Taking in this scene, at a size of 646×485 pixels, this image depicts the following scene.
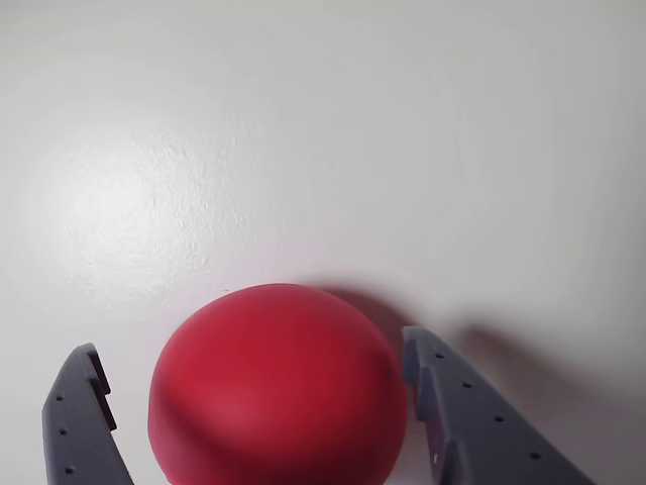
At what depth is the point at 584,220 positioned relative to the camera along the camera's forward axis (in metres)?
0.164

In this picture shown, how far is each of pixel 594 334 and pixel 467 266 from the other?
0.162 ft

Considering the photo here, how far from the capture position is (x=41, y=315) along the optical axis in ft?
0.510

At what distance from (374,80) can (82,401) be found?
12.3 cm

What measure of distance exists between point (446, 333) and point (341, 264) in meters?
0.037

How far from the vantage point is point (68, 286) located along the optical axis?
15.6 centimetres

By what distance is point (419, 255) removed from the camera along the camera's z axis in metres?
0.162

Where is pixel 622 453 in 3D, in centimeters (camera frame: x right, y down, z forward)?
(9.2, 7.6, 16.3)

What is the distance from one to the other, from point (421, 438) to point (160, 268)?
0.310ft

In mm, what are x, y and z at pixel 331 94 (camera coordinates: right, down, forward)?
(-10, -44, 163)

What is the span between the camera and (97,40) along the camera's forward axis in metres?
0.160

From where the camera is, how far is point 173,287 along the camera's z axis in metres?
0.158

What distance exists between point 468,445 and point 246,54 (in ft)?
0.430

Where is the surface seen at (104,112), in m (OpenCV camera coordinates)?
(-0.085, -0.041, 0.159)

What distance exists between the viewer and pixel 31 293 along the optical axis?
0.156m

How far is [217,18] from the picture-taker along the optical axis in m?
0.162

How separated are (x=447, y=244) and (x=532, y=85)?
0.059m

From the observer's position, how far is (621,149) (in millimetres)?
166
